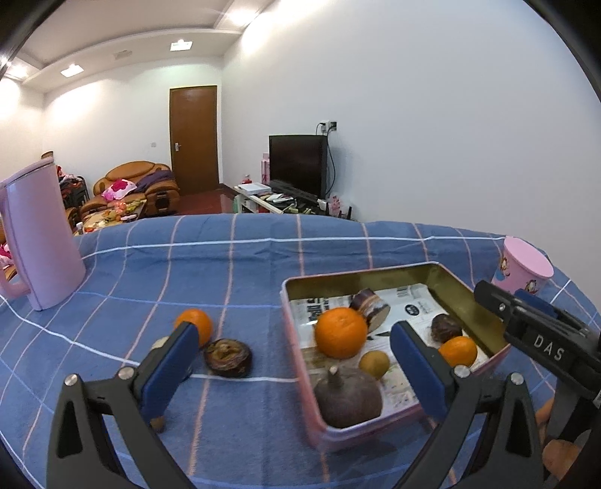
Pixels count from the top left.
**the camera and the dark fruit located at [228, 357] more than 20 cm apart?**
no

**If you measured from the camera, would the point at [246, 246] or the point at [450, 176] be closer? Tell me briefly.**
Closer: the point at [246, 246]

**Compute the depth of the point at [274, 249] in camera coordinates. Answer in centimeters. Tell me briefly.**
Looks like 29.0 cm.

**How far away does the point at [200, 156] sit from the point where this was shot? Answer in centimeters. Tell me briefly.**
The camera is 365.6 cm from the point at [200, 156].

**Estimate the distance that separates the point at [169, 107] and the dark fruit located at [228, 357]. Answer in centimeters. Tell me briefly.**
Around 438.8 cm.

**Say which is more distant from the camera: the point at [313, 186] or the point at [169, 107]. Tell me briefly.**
Probably the point at [169, 107].

